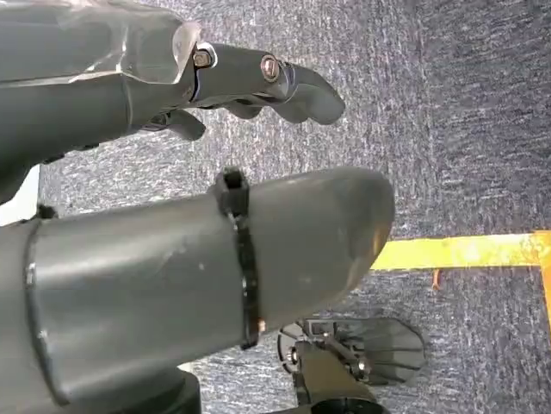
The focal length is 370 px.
- What distance is there between the spot at pixel column 424, row 290 and the spot at pixel column 545, row 101? Give it in cm. Roughly is fine.
- around 31cm
- What distance separates the spot at pixel column 365, row 58 from the spot at pixel column 217, row 168? Give it in cm. Roughly is fine.
- around 34cm
- Need depth of the spot at pixel column 365, row 58 from the camera. Give it in cm. Roughly is fine.
- around 64cm
- What's the range from the camera to the spot at pixel column 424, row 290? Give it in cm. Roughly is fine.
- around 55cm
- Seen from the camera, which is farther off, the spot at pixel column 446, row 145 or the spot at pixel column 217, row 168?
- the spot at pixel column 217, row 168
- the spot at pixel column 271, row 27 or the spot at pixel column 280, row 379 nearer to camera
- the spot at pixel column 280, row 379
